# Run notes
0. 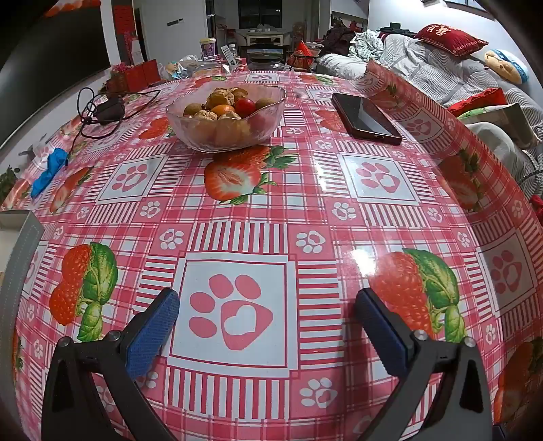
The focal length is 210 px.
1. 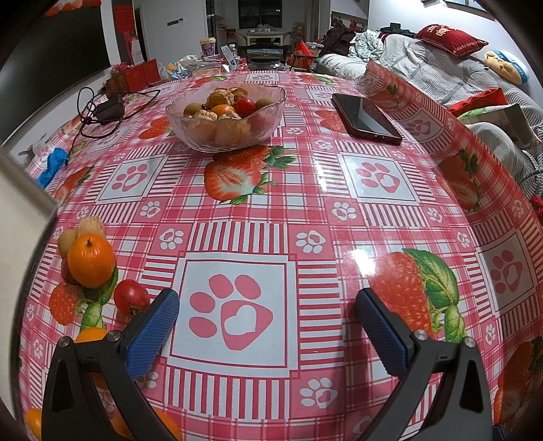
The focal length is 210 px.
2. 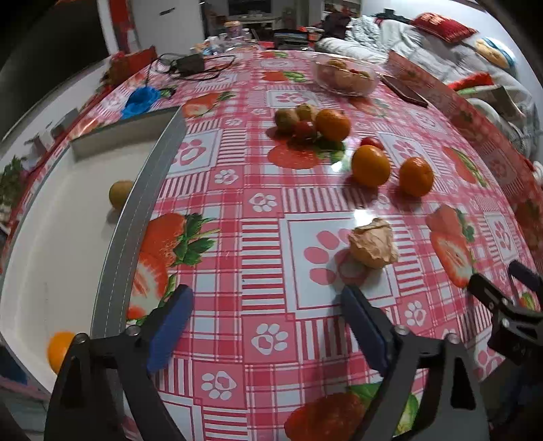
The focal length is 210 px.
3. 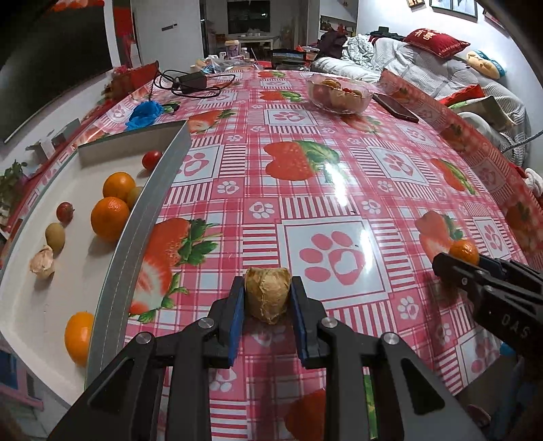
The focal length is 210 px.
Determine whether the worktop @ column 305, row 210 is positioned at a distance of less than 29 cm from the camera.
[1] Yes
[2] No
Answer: [1]
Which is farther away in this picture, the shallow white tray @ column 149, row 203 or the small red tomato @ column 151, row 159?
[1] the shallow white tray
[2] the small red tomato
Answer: [2]
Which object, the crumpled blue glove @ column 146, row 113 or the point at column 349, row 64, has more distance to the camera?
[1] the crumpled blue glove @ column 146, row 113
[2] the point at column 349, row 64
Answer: [2]
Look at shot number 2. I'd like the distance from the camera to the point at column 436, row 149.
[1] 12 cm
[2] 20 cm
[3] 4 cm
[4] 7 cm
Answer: [2]
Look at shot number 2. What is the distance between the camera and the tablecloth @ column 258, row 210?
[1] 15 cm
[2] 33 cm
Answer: [1]
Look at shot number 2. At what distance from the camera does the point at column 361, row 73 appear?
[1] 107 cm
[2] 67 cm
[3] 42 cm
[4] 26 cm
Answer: [4]
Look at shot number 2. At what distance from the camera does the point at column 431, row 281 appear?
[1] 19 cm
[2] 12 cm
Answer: [2]
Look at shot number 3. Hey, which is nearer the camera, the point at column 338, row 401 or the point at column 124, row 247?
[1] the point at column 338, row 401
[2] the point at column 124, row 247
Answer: [1]
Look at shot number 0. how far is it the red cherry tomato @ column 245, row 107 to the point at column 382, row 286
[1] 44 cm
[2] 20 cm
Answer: [2]
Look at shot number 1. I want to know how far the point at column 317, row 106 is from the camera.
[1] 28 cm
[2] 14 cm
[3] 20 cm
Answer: [1]
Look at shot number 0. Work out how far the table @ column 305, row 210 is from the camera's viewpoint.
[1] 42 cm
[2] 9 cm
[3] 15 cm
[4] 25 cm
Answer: [3]
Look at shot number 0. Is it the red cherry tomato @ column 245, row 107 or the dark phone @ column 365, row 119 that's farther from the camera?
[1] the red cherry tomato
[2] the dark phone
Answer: [2]
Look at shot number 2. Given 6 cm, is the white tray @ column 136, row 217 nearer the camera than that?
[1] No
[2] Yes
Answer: [1]
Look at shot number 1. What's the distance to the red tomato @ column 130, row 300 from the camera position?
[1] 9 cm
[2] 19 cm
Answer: [1]
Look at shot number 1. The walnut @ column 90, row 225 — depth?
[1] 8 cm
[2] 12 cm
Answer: [2]
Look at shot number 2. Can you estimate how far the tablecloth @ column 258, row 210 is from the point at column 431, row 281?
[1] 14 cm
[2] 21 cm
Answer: [1]
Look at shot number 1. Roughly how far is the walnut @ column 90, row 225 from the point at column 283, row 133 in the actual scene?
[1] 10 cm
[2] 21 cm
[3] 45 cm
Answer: [2]
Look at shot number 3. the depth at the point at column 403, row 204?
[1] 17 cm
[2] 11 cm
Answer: [1]
